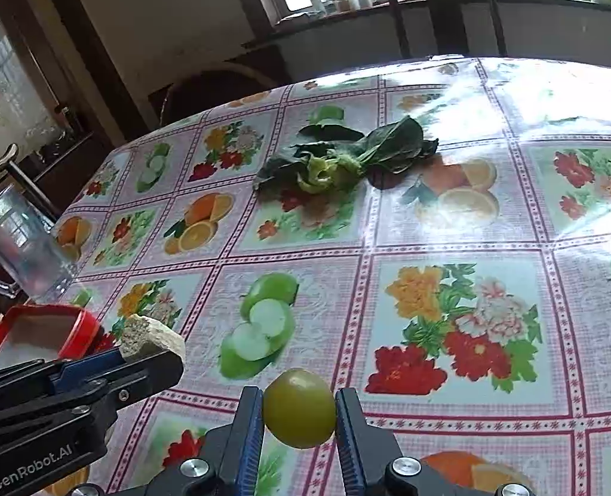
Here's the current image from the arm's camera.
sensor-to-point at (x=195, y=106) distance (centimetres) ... 173
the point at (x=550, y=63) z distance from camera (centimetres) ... 35
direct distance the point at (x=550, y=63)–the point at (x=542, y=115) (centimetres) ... 15
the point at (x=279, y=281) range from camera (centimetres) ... 26
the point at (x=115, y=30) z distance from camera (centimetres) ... 144
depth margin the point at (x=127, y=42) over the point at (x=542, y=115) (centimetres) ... 120
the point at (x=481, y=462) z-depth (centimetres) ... 13
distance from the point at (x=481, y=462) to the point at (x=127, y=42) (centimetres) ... 204
